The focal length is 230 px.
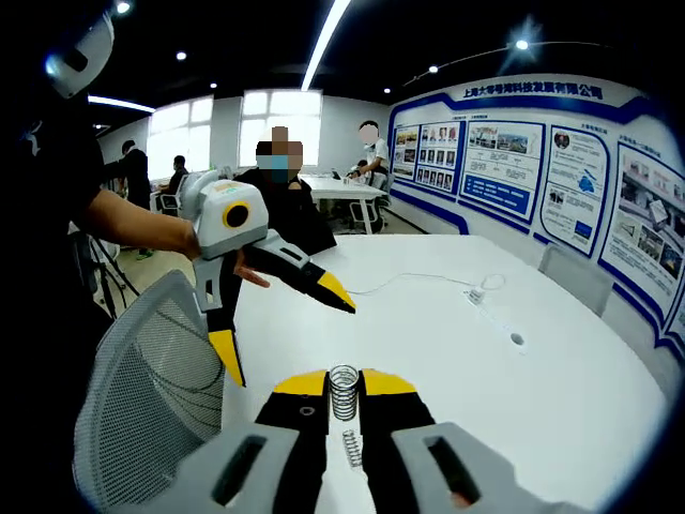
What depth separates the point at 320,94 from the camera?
3.71 meters

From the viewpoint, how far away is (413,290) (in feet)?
1.88

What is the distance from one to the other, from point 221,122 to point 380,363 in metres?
5.14

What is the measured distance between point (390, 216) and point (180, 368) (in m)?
4.52

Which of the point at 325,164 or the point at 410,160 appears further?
the point at 325,164

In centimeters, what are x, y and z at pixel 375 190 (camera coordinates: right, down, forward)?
(31.6, -82.5, 236.8)

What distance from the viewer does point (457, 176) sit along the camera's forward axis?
262.3 centimetres

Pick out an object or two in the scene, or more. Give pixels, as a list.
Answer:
- mesh chair [140,397]

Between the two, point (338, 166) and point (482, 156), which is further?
point (338, 166)

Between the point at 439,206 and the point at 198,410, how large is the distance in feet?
11.46

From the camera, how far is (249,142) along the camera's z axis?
385.1 centimetres

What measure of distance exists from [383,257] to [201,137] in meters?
4.92

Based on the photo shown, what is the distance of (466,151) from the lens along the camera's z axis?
2.36 m

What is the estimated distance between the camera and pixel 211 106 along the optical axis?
10.511 feet

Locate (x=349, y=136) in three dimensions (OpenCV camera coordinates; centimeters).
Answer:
(6.7, -271.7, 421.4)

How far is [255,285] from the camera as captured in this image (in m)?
0.54

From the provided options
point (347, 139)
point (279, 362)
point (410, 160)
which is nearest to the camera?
point (279, 362)

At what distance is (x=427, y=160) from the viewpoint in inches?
125.66
